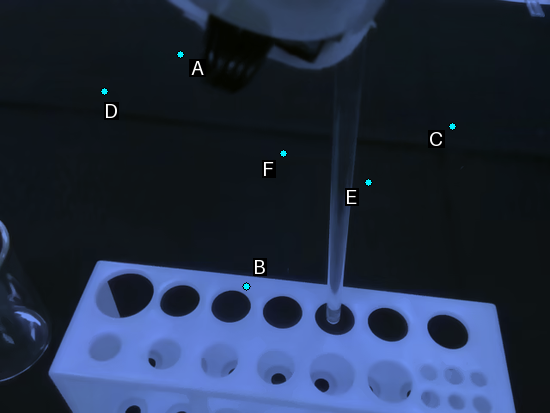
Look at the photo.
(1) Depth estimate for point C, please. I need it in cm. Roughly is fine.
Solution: 54 cm
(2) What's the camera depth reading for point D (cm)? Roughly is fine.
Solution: 56 cm
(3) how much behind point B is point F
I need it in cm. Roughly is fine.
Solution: 21 cm
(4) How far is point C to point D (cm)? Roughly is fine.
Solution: 37 cm
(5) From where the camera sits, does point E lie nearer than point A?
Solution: Yes
